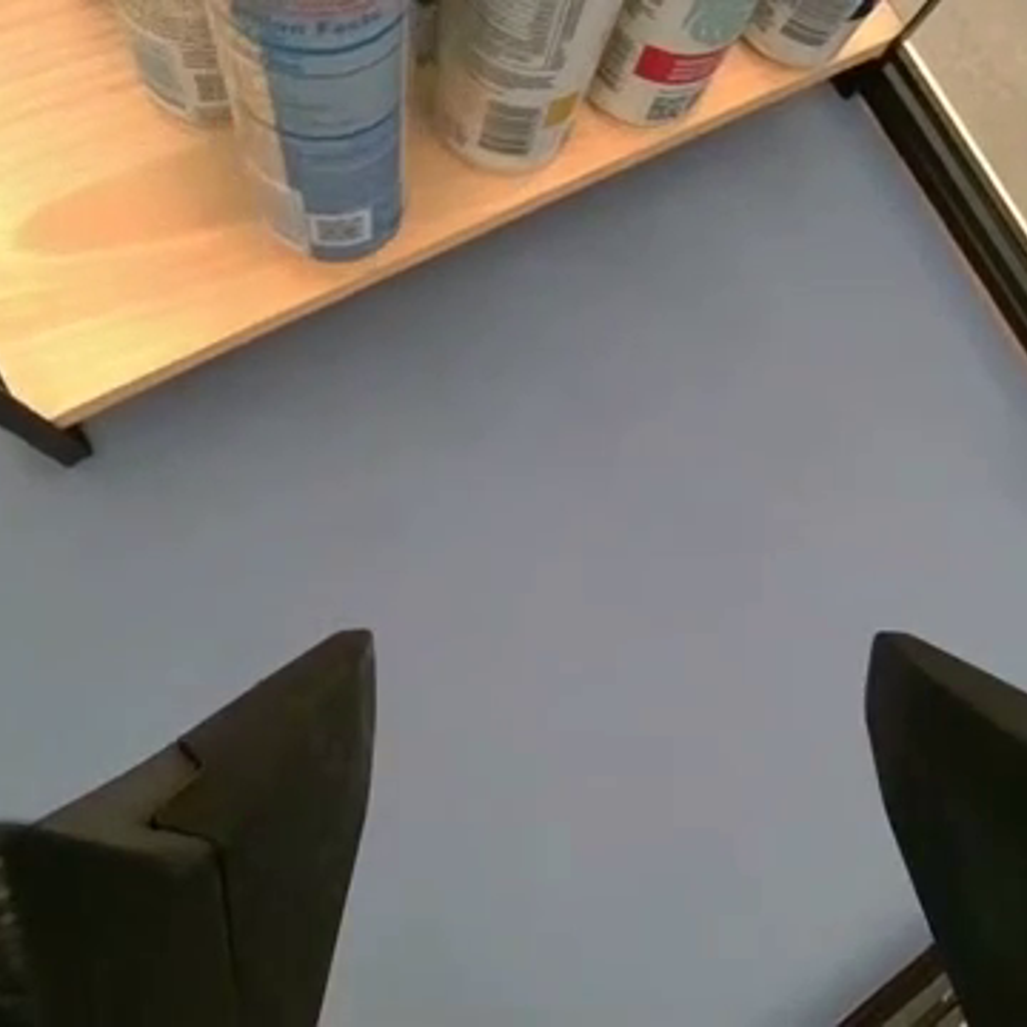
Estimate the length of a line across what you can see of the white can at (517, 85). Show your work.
True size ≈ 5.1 cm
Edge pixels: (437, 85), (586, 85)
Size in the image = 586 − 437 = 149 px
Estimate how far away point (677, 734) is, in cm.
38.1
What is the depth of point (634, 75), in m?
0.340
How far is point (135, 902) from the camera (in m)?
0.052
